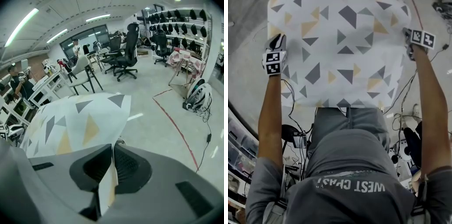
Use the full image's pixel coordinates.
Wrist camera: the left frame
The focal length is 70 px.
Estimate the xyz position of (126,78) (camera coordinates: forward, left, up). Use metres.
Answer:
(1.537, -0.355, 0.839)

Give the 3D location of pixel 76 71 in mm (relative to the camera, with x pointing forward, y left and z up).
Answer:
(1169, 746, 839)

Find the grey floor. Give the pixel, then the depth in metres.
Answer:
(159,131), 0.707 metres

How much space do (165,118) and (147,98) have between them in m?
0.435

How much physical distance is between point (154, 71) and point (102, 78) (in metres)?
1.524

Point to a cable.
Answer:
[209,138]

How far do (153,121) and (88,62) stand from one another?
1.398 m

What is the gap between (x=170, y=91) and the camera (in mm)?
978

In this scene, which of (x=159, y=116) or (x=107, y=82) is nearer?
(x=159, y=116)

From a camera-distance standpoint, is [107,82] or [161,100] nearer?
[161,100]

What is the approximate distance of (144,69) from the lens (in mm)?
1627

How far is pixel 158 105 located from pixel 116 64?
113.9cm

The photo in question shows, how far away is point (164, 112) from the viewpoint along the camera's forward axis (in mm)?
813

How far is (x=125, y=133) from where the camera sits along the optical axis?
821mm

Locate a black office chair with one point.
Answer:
(128, 46)

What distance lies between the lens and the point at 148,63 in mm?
1883

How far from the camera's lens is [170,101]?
87.1 cm

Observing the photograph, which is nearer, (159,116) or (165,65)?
(159,116)

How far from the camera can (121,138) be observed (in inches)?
31.61

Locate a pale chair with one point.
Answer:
(83, 67)

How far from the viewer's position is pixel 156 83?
117.2 cm
